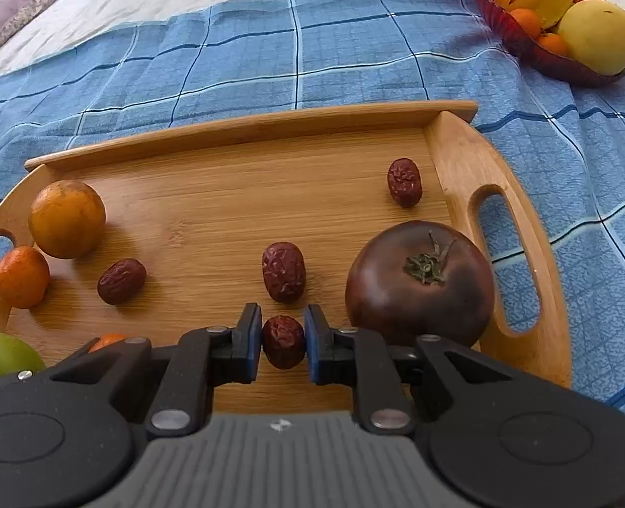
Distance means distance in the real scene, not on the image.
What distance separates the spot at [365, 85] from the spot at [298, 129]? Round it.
My estimate is 3 in.

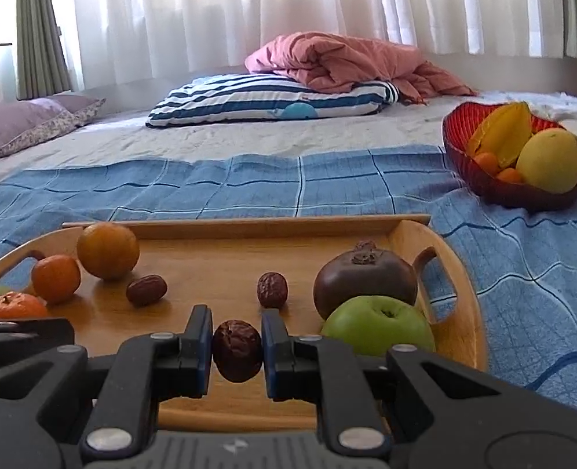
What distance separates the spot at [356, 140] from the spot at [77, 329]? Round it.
My estimate is 27 in.

